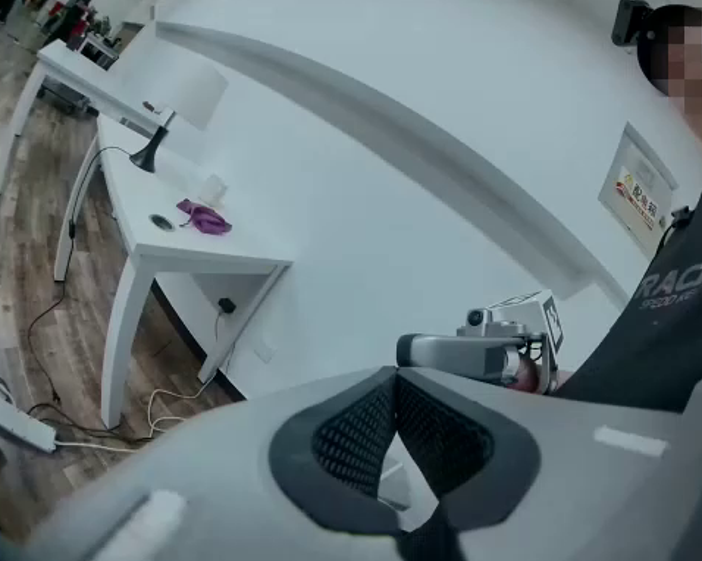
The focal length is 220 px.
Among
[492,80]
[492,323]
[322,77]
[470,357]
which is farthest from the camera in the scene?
[322,77]

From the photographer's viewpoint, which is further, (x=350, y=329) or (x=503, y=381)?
(x=350, y=329)

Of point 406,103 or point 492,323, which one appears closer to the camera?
point 492,323

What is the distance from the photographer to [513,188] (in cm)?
59.4

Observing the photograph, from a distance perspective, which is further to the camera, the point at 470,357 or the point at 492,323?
the point at 492,323

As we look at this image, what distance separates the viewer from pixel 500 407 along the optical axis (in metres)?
0.062

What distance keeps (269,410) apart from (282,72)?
147.5 cm

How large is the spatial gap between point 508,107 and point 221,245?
104.4cm

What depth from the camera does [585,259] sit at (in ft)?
1.782

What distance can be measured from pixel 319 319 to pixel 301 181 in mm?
567

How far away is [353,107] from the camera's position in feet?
2.712

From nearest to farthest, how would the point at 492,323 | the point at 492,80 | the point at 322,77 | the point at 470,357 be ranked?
1. the point at 470,357
2. the point at 492,323
3. the point at 492,80
4. the point at 322,77

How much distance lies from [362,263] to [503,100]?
0.825 metres

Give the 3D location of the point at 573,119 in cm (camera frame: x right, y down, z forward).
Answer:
(82.9, -61.6, 45.6)

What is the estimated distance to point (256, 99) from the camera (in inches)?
37.56

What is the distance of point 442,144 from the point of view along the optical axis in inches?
26.98

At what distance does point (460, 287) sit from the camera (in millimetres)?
736

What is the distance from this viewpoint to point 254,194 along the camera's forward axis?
3.098 feet

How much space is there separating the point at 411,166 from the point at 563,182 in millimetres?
570

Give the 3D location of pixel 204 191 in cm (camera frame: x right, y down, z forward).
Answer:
(-52.1, -29.5, 69.6)

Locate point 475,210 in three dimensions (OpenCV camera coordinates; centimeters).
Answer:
(45.6, -25.8, 71.7)

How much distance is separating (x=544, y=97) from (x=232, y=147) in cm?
143.1

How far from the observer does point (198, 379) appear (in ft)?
3.143
